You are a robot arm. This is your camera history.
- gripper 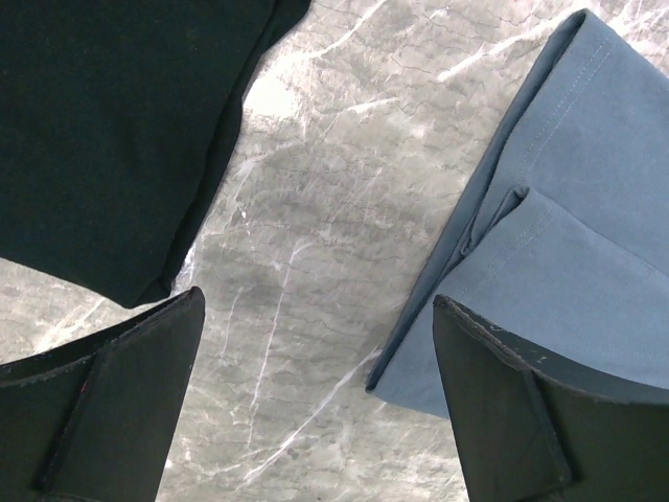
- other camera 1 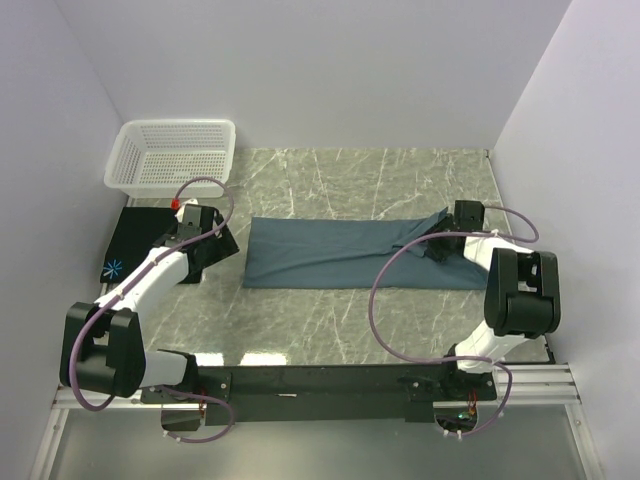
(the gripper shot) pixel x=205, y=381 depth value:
22 centimetres
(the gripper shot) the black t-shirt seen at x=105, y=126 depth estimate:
16 centimetres
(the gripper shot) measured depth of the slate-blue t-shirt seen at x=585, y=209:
22 centimetres
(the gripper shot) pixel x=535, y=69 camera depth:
20 centimetres
